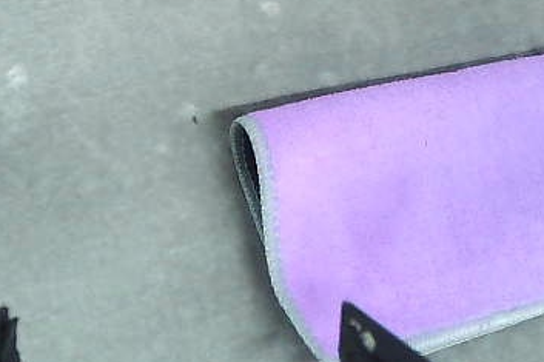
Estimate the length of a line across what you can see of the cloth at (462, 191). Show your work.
Physical span ~ 12.1 cm
Opposite edges: (435, 74), (495, 329)
Apparent span = sqrt((495 - 435)**2 + (329 - 74)**2) = 262 px
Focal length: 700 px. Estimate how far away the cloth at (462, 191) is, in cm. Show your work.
Depth = focal length * physical span / apparent span = 700 * 12.1 / 262 = 32.3 cm
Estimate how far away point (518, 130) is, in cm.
34.3
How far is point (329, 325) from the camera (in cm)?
29.6
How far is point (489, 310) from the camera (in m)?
0.324
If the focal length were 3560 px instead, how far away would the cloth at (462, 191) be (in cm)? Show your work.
Depth = focal length * physical span / apparent span = 3560 * 12.1 / 262 = 164.4 cm
